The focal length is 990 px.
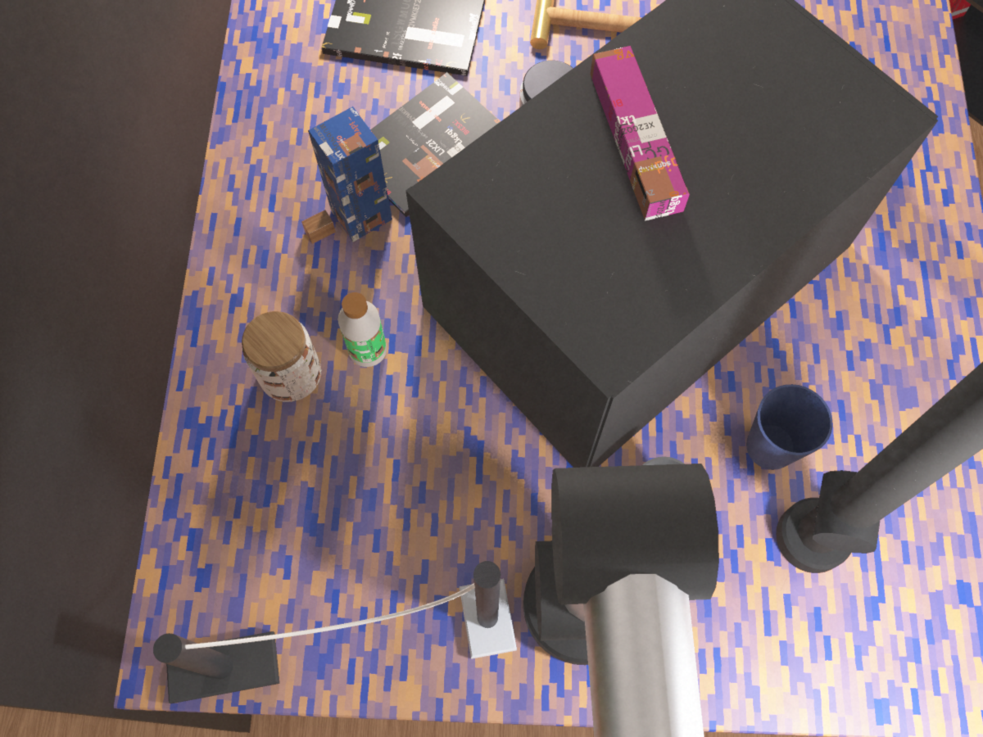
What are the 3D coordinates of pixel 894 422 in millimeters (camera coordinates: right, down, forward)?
(527, 70, 1301)

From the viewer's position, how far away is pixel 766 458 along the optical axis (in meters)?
1.230

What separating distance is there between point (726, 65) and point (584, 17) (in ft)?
1.410

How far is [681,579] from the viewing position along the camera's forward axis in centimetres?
74.8

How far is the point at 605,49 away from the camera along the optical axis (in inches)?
45.43

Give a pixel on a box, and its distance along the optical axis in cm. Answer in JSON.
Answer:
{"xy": [638, 133], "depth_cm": 106.8}

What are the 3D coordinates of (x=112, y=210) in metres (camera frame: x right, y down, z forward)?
(-0.425, -0.177, 1.115)

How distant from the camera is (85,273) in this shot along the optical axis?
3.443ft

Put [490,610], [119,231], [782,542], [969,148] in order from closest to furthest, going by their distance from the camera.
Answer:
[490,610], [119,231], [782,542], [969,148]

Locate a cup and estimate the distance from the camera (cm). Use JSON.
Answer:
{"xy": [788, 427], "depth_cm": 128.1}

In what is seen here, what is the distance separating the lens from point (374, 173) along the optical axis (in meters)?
1.285

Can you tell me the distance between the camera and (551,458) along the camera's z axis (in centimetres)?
128.2

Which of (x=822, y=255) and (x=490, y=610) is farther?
(x=822, y=255)

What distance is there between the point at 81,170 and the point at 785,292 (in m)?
0.856

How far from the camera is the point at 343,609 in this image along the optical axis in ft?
3.974

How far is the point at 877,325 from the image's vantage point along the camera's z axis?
135.1cm

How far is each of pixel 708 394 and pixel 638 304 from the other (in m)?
0.327

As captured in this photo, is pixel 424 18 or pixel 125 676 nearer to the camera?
pixel 125 676

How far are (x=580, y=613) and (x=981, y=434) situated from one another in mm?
424
